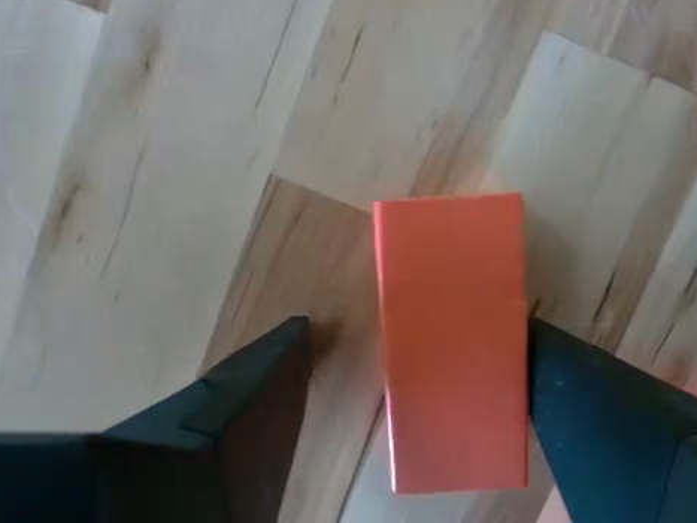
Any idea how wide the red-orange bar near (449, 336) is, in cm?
2.8
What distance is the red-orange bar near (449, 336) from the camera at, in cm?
9.2
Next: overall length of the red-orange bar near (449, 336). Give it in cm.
5.8
